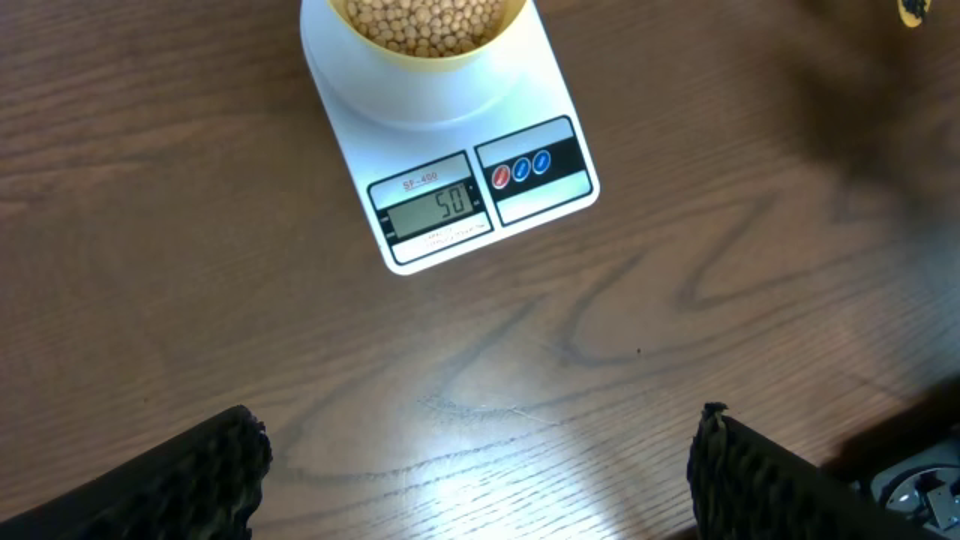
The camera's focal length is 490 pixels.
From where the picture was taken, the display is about 31 centimeters away.
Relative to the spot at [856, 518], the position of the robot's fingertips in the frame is higher.
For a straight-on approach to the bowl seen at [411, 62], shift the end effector 4 centimeters left and 6 centimeters up.
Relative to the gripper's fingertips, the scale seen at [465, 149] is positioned 1 centimeter left, 0 centimeters up and 24 centimeters forward.
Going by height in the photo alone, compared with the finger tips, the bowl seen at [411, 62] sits higher.
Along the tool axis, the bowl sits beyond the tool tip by 21 centimeters.
